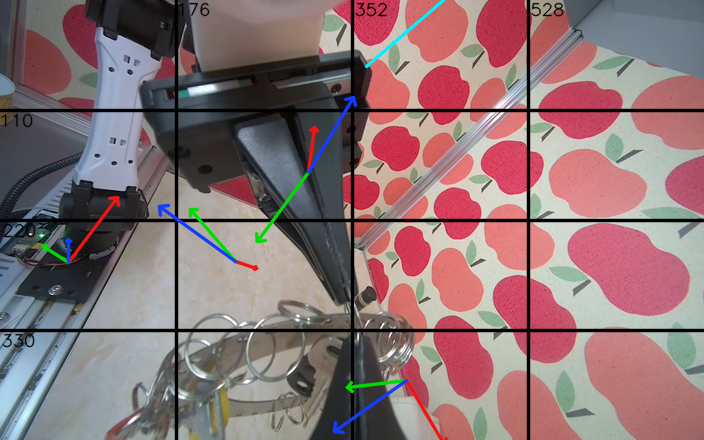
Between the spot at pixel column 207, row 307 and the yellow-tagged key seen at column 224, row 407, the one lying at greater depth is the spot at pixel column 207, row 307.
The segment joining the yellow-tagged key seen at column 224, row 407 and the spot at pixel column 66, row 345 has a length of 40.7 centimetres.
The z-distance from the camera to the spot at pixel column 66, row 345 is 34.0 centimetres.
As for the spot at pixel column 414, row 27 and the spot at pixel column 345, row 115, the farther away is the spot at pixel column 414, row 27.
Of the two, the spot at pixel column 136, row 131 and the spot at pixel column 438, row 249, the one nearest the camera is the spot at pixel column 136, row 131.
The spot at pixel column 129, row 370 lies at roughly 36.4 centimetres from the camera.
